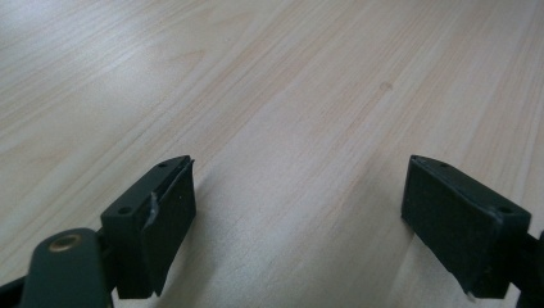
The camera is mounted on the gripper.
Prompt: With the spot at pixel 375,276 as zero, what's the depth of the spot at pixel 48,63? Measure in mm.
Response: 48 millimetres

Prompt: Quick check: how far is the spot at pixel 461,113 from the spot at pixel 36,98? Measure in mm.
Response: 198 millimetres

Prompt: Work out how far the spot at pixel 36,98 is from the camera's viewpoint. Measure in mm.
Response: 131 millimetres

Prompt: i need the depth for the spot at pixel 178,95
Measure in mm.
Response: 131 millimetres

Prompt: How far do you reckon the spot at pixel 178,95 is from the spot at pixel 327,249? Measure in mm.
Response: 94 millimetres

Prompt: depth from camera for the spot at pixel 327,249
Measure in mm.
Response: 98 millimetres

